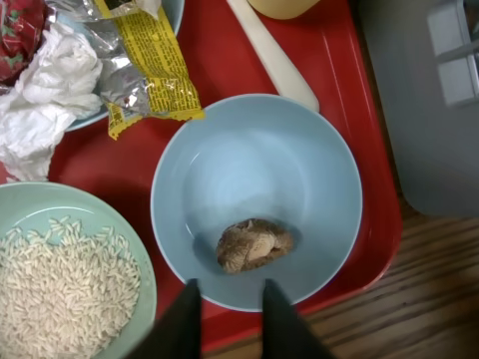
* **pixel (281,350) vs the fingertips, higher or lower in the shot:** Lower.
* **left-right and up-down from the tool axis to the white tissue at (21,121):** Left by 11.0 cm, up by 2.6 cm.
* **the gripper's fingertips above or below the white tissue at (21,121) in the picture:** Below.
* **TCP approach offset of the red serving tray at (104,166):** 12.0 cm.
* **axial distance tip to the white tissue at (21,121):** 9.3 cm.
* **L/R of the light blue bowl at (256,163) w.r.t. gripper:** Right.
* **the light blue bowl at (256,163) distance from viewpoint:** 22.3 cm.
